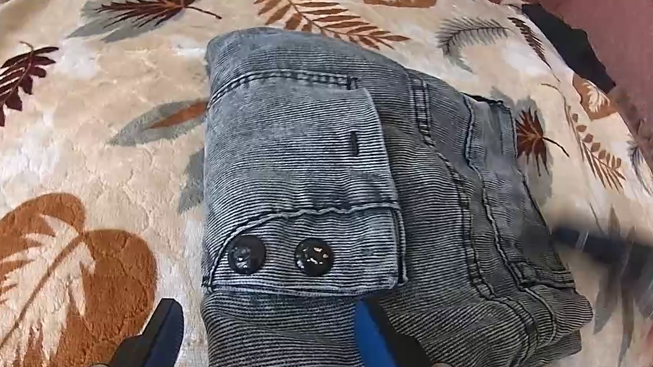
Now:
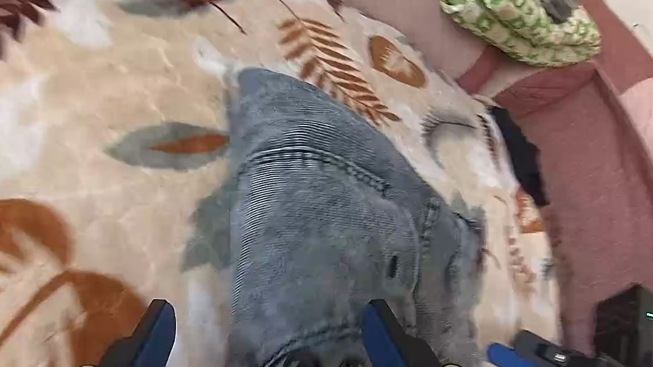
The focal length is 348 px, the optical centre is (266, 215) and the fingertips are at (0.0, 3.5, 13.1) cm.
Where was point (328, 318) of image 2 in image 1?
[271, 202]
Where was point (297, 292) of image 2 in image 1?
[237, 186]
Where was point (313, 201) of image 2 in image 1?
[255, 109]
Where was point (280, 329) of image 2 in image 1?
[224, 224]
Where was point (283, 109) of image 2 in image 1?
[234, 54]
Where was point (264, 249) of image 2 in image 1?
[214, 161]
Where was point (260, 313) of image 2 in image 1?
[211, 216]
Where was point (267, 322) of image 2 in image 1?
[215, 221]
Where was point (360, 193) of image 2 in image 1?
[307, 89]
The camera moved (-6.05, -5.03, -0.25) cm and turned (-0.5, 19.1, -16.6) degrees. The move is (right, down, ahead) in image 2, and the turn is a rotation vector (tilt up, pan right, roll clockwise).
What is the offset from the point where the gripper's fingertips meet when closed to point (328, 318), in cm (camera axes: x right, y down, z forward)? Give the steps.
In image 1: (271, 202)
Lens distortion: small
Without the rotation = (271, 202) rotated by (0.5, -19.1, 16.6) degrees = (157, 183)
Shift in x = 157 - 328 = -171 px
Pixels from centre = 157 - 266 = -109 px
Depth = (focal length * move right - pixels from centre * move ahead) / shift = (348 * (-6.05) - (-109) * (-0.25)) / (-171) = (-2105.4 - 27.25) / (-171) = -2132.65 / (-171) = 12.5 cm
Right of the camera = (x - centre x) * depth / focal length = (328 - 266) * 12.5 / 348 = 2.2 cm
Down from the camera = (y - centre y) * depth / focal length = (318 - 215) * 12.5 / 348 = 3.7 cm
Offset = (right, down, depth) - fingertips = (2.2, 3.7, 12.5) - (0.0, 3.5, 13.1) = (2.2, 0.2, -0.6) cm
Between the fingers? maybe
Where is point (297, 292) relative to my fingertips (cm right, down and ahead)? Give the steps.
In image 1: (237, 186)
Lens distortion: small
Without the rotation = (237, 186) rotated by (0.5, -19.1, 16.6) degrees = (125, 155)
Shift in x = 125 - 297 = -172 px
Pixels from centre = 125 - 266 = -141 px
Depth = (focal length * move right - pixels from centre * move ahead) / shift = (348 * (-6.05) - (-141) * (-0.25)) / (-172) = (-2105.4 - 35.25) / (-172) = -2140.65 / (-172) = 12.4 cm
Right of the camera = (x - centre x) * depth / focal length = (297 - 266) * 12.4 / 348 = 1.1 cm
Down from the camera = (y - centre y) * depth / focal length = (292 - 215) * 12.4 / 348 = 2.7 cm
Offset = (right, down, depth) - fingertips = (1.1, 2.7, 12.4) - (0.0, 3.5, 13.1) = (1.1, -0.8, -0.7) cm
Between the fingers? yes
